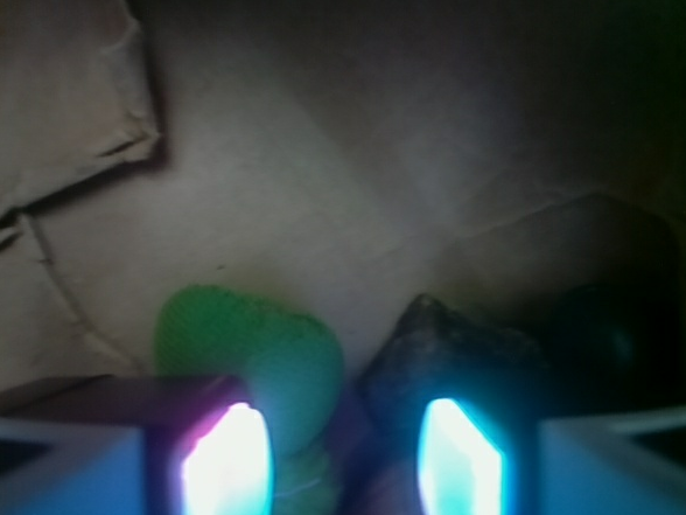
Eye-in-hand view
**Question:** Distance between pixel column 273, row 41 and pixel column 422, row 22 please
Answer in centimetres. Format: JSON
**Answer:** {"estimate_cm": 3.2}

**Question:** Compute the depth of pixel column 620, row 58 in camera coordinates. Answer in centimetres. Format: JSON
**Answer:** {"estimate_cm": 8.5}

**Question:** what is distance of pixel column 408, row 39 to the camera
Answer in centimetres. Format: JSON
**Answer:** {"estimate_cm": 8.1}

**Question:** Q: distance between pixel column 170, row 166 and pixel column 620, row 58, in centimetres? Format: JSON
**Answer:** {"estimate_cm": 10.3}

